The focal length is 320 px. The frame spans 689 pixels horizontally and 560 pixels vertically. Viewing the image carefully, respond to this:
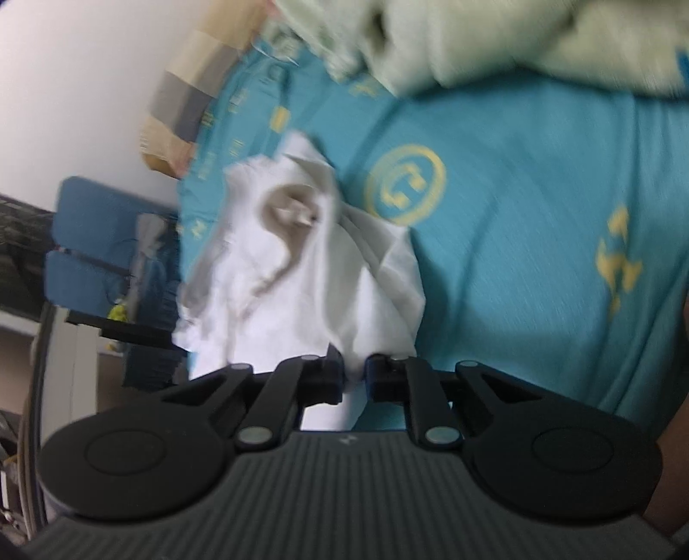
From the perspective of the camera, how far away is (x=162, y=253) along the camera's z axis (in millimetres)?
1010

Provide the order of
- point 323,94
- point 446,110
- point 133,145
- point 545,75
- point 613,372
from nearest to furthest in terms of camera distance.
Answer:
point 613,372, point 545,75, point 446,110, point 323,94, point 133,145

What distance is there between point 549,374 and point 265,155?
465 mm

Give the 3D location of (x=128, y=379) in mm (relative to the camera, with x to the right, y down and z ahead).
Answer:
(-1036, 505, 1167)

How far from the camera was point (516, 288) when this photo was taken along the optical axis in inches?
6.62

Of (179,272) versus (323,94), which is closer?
(323,94)

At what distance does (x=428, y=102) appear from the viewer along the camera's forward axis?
0.851 feet

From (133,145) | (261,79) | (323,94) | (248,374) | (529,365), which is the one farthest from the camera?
(133,145)

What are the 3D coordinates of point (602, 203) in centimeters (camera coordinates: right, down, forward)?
(14.5, -3.9, 14.0)

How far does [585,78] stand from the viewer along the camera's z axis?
14.3 centimetres

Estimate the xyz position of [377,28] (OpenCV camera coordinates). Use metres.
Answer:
(0.025, -0.226, 0.236)

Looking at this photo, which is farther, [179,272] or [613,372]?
[179,272]

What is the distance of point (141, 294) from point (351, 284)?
3.802 ft

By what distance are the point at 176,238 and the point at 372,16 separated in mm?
1136

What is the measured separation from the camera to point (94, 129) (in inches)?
35.27

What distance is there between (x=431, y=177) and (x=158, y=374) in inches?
57.82

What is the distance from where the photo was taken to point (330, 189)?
0.743 feet

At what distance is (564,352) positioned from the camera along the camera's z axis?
5.40 inches

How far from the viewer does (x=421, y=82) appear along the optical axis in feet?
0.76

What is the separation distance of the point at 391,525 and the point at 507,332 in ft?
0.50

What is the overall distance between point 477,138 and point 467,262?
0.324 feet

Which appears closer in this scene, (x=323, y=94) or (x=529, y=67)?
(x=529, y=67)

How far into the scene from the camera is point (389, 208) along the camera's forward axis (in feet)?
0.83
